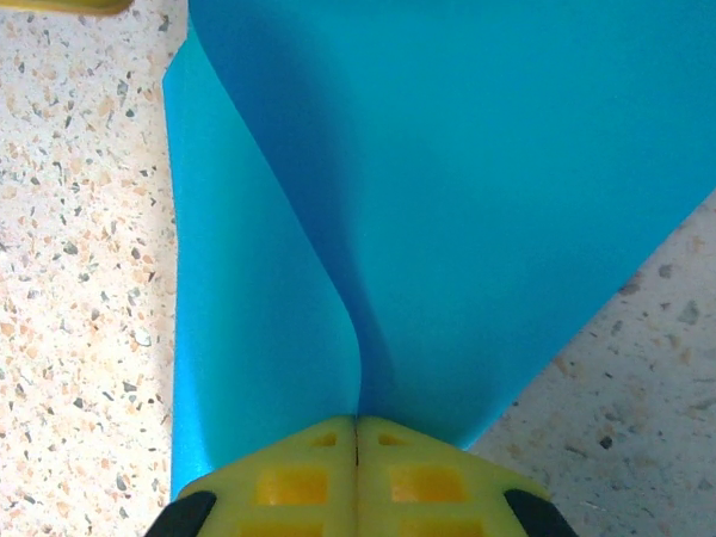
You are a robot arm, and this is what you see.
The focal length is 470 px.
Seen from the camera, the paper at 481,155 lies at a depth of eight centimetres.
Out of the spot at pixel 292,346 and the spot at pixel 339,507, closest to the camera is the spot at pixel 339,507.
The paper at 481,155 lies at a distance from the spot at pixel 683,264 of about four centimetres.
The distance of the spot at pixel 292,346 from the spot at pixel 339,507 is about four centimetres.
